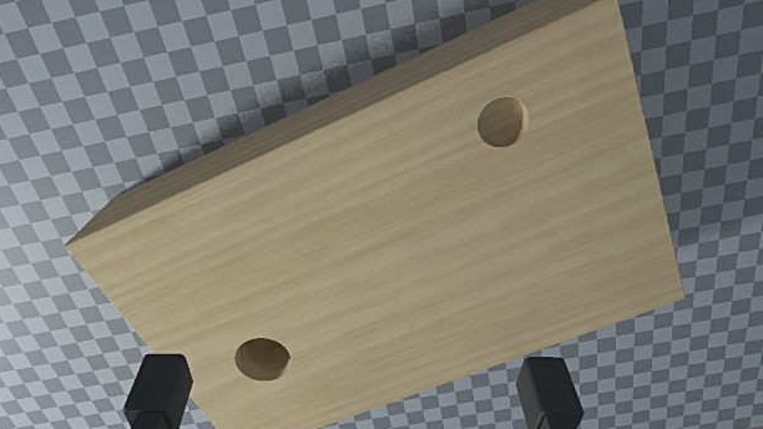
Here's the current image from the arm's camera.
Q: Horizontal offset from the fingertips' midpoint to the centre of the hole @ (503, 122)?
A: 68mm
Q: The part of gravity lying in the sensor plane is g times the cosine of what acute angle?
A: 63°
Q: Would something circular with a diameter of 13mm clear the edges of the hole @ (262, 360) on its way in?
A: yes
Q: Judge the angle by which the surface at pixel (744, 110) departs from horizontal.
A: 0°
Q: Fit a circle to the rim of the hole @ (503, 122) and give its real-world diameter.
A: 18mm
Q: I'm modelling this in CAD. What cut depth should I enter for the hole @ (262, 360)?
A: 21mm
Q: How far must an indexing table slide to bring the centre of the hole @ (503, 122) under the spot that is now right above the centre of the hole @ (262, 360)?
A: 136mm
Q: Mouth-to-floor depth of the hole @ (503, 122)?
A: 6mm
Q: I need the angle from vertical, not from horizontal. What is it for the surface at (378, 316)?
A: 90°
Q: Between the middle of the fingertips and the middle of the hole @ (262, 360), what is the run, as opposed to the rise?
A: 70mm
